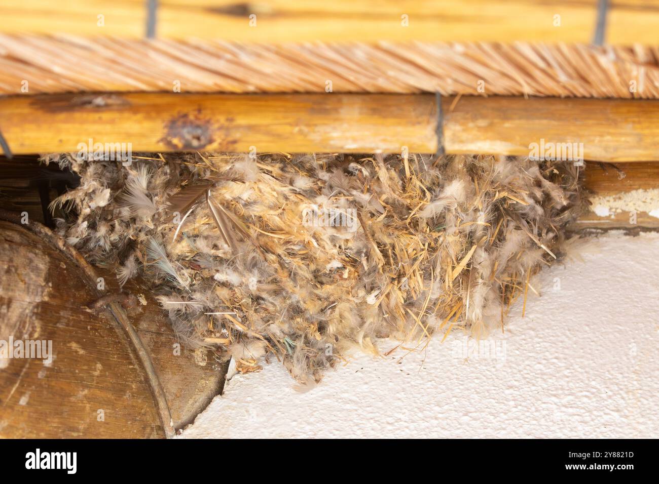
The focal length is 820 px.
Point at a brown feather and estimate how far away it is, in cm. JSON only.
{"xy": [186, 197], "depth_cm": 48.1}
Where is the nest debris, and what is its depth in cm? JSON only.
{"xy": [322, 243], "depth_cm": 48.0}
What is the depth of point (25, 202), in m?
0.533
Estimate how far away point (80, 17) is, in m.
0.320
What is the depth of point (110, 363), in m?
0.457
